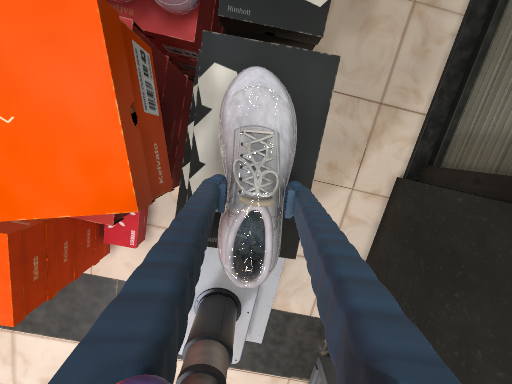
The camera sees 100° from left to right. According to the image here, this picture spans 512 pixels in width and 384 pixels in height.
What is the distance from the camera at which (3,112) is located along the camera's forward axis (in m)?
0.22

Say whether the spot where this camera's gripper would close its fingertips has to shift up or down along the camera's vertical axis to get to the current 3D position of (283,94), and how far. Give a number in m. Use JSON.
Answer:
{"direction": "up", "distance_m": 0.138}

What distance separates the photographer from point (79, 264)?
0.90 meters

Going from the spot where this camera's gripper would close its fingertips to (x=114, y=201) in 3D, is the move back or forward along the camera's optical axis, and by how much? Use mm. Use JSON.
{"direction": "back", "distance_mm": 59}

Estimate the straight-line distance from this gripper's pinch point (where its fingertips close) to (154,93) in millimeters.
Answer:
212

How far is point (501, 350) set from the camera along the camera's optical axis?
53.0cm

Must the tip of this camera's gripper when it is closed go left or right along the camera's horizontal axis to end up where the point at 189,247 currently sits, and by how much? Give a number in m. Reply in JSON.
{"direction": "left", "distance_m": 0.034}

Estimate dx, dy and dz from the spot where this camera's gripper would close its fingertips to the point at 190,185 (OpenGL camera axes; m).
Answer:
(-0.114, 0.016, -0.075)

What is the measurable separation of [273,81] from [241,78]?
0.04m

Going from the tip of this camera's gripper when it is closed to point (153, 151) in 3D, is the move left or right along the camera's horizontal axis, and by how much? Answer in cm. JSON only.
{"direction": "left", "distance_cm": 14.4}

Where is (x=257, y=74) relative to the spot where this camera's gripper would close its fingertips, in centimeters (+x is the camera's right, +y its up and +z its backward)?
(0.2, 16.0, 1.8)

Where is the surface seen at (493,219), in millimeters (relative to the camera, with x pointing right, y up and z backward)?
(667, -77, -606)

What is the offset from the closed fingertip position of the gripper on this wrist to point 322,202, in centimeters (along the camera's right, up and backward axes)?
(32.7, -4.7, -75.7)

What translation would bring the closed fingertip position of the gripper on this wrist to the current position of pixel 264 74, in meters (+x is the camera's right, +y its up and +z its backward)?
(0.011, 0.160, 0.018)

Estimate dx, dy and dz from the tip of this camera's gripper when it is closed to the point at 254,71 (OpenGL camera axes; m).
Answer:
(-0.002, 0.164, 0.018)

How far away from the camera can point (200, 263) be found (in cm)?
13.0

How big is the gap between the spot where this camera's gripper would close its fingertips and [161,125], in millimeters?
185

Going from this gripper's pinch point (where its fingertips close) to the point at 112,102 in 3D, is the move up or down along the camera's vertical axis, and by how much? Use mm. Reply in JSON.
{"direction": "up", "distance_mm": 97}
